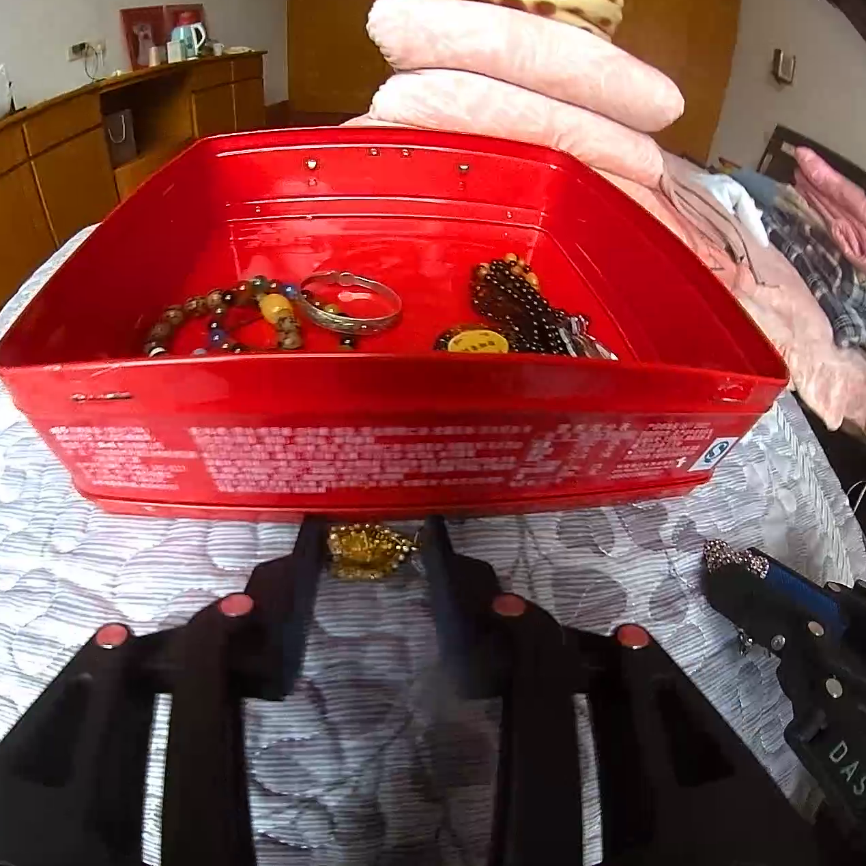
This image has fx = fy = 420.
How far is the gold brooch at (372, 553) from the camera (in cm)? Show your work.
Actual span ≈ 1.7 cm
Endpoints: (372, 524), (372, 580)
Span in the image = 580 - 524 = 56 px
Distance from the camera = focal length · actual span / span in the image = 420 · 1.7 / 56 = 12.8 cm
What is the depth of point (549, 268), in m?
0.237
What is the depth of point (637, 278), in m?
0.175
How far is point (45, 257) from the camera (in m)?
1.057
